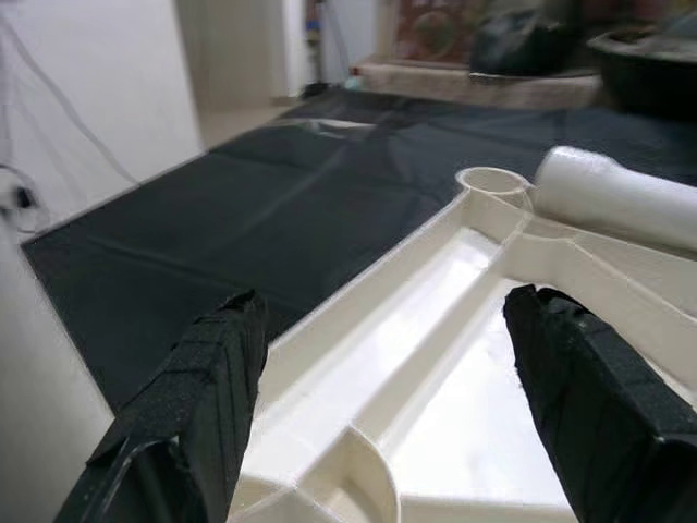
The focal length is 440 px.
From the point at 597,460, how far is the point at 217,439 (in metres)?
0.06

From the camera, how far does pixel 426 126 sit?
0.59 meters

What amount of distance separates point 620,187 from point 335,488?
294 millimetres

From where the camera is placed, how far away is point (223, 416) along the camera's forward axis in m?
0.07

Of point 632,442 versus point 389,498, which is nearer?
point 632,442

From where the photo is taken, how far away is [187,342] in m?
0.08

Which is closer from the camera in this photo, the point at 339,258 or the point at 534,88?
the point at 339,258

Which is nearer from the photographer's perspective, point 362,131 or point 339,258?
point 339,258

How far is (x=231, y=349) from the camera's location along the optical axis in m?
0.08

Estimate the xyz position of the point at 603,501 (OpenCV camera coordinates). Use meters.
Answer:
(0.040, 0.038, 0.067)

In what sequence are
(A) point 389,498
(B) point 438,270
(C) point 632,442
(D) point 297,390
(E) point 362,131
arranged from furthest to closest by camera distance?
(E) point 362,131 > (B) point 438,270 > (D) point 297,390 > (A) point 389,498 > (C) point 632,442

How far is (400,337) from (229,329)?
0.573 ft

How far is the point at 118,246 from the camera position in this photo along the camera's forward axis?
0.34 meters

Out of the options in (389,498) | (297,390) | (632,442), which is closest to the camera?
(632,442)

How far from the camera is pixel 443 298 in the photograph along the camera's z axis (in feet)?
0.90

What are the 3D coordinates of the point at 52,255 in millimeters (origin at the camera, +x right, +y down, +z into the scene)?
(-218, -2, 327)

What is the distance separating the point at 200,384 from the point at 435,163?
440 mm

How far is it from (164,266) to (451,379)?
0.21 metres

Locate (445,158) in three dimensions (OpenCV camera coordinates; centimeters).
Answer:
(11.3, -11.1, 48.9)

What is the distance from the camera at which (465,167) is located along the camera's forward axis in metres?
0.47

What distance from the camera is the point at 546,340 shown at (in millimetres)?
83

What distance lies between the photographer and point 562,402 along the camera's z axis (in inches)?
3.08

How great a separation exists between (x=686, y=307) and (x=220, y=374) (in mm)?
288
